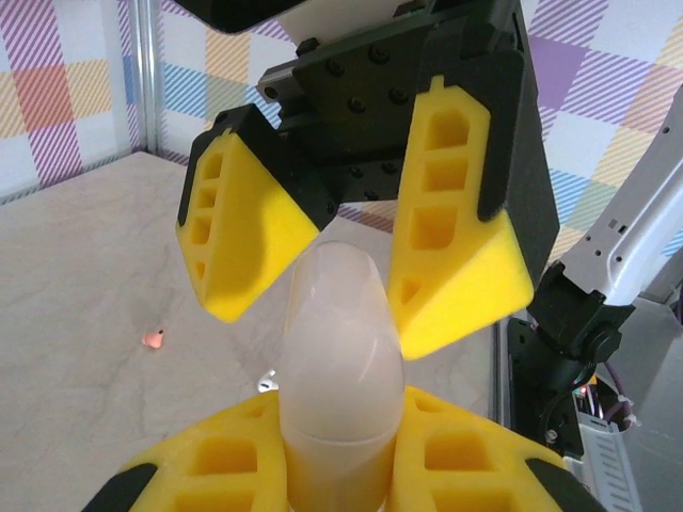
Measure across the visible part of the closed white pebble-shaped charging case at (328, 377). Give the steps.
True span ≈ 1.9 cm
Endpoints: (280, 377), (402, 377)
Apparent span = 402 - 280 = 122 px
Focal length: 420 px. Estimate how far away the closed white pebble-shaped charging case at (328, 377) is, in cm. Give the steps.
Depth = focal length · true span / apparent span = 420 · 1.9 / 122 = 6.5 cm
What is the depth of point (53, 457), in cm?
33.1
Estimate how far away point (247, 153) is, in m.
0.145
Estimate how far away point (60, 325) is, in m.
0.439
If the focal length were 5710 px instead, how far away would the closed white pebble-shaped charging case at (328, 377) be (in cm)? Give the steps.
Depth = focal length · true span / apparent span = 5710 · 1.9 / 122 = 88.9 cm
